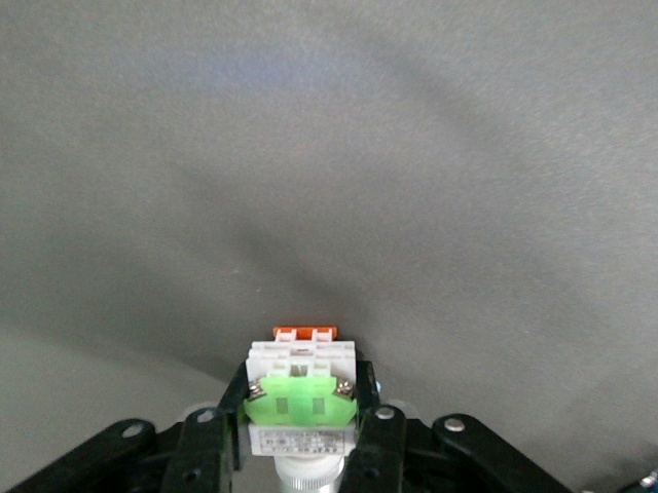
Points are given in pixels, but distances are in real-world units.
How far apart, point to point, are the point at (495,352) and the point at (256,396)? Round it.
I'd say 9 centimeters.
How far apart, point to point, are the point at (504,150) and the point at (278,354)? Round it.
I'd say 10 centimeters.
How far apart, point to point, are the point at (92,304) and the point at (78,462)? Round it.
I'd say 7 centimeters.
